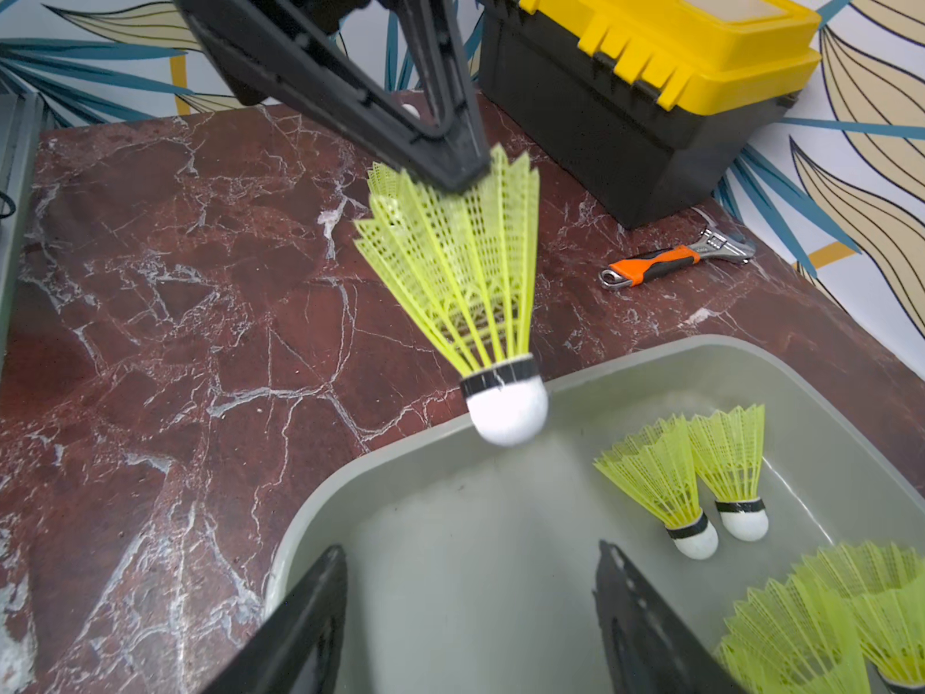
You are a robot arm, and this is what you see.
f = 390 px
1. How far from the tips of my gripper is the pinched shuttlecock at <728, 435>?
23.1 cm
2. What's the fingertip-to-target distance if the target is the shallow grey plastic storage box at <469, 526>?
16.6 cm
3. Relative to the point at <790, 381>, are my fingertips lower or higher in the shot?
lower
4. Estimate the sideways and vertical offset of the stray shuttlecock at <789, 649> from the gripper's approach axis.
18.8 cm to the right; 16.6 cm down
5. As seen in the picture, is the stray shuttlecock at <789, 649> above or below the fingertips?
below
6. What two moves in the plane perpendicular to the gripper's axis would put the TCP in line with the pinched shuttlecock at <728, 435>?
16.7 cm to the right; 7.6 cm down
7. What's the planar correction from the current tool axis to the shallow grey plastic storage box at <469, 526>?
0.2 cm to the left; 12.2 cm down
